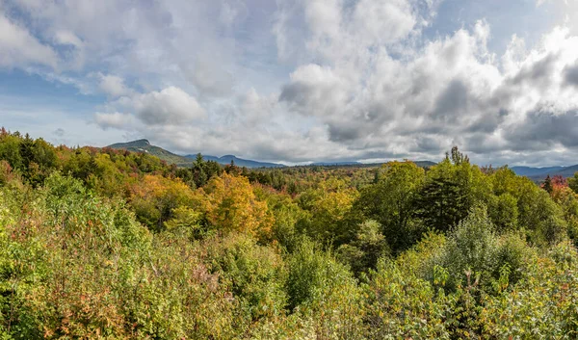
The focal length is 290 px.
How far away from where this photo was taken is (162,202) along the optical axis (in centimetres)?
3950

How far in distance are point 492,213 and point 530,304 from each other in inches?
1133

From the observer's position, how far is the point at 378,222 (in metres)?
30.0

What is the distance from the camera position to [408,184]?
104 ft

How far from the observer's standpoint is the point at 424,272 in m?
13.6

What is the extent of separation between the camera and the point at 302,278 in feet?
52.5

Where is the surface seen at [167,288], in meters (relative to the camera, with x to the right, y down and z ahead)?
(-3.29, 3.20, 7.77)

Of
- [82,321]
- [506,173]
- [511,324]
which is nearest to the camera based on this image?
[511,324]

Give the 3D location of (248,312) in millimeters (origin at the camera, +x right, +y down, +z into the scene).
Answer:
(-1645, 5729, 11555)

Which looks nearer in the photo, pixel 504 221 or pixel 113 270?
pixel 113 270

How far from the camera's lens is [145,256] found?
37.8ft

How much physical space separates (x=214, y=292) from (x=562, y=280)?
9443 mm

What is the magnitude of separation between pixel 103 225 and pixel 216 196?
64.4 feet

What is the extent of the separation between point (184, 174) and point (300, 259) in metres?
56.3

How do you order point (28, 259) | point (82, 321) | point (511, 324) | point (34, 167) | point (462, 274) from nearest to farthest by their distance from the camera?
point (511, 324)
point (82, 321)
point (28, 259)
point (462, 274)
point (34, 167)

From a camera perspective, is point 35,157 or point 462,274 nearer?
point 462,274

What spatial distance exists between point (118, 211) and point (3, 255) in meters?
7.63

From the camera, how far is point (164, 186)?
149 feet

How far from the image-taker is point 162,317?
6.82 metres

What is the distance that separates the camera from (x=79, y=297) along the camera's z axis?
6.41 m

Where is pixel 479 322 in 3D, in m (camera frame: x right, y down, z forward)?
(4.03, 3.23, 6.09)

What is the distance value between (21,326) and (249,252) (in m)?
10.1

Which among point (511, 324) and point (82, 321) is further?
point (82, 321)
